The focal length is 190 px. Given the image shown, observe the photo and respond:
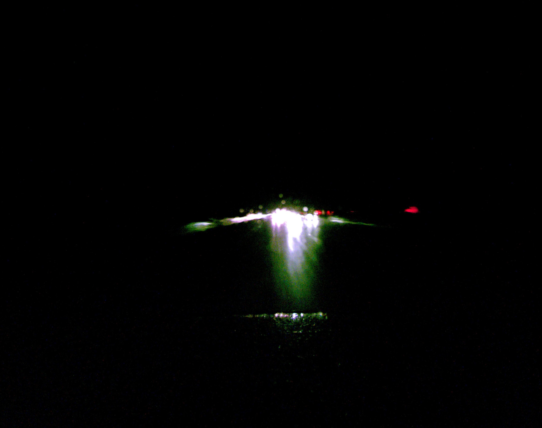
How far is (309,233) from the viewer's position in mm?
14623

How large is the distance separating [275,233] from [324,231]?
13.2ft

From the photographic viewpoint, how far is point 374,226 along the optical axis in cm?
2028

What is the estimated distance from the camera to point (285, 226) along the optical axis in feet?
74.9

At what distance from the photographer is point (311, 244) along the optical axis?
32.4 feet

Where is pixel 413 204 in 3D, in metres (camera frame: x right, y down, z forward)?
(39.30, -3.18, 52.91)

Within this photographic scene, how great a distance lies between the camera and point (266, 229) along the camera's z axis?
62.2 ft

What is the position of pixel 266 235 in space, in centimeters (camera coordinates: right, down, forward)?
(-47, 148, 1471)

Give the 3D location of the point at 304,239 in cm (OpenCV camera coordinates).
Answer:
(202, 147, 1198)

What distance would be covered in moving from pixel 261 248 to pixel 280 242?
176cm

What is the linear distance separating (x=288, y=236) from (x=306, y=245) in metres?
3.71

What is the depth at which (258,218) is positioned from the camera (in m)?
51.7

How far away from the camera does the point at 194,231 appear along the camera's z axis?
42.6ft

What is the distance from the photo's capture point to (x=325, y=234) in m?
13.9

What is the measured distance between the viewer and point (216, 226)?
704 inches

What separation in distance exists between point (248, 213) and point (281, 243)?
36621 mm
